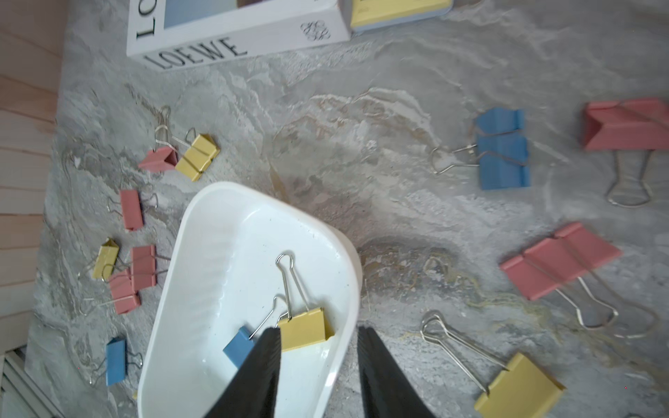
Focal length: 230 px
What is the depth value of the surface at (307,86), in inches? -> 9.3
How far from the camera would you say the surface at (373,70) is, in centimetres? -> 21.1
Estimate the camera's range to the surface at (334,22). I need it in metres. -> 0.198
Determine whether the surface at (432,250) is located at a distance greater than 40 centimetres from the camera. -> Nope.
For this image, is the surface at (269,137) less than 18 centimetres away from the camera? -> Nope.
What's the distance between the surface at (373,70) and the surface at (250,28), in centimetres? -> 12.1
